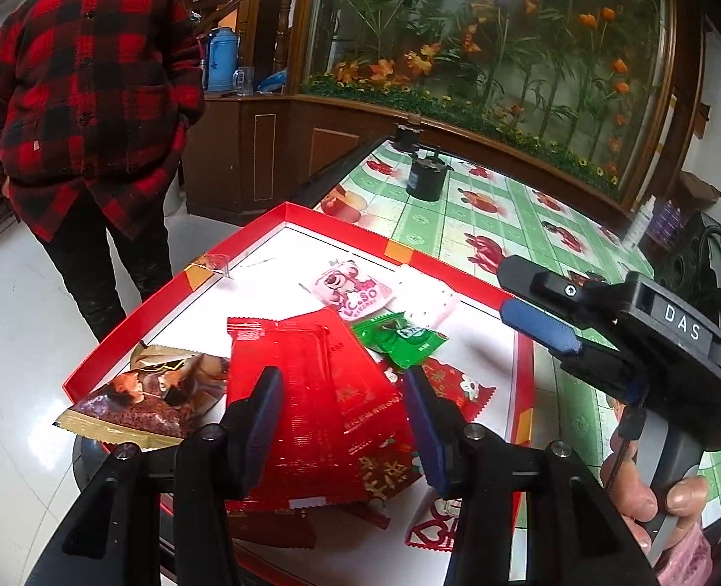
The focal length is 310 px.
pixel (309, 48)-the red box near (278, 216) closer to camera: red box near (278, 216)
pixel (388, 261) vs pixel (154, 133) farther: pixel (154, 133)
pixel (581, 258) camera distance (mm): 451
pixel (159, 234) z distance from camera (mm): 669
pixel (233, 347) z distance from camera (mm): 155
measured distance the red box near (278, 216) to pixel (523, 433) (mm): 277
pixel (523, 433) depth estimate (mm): 162
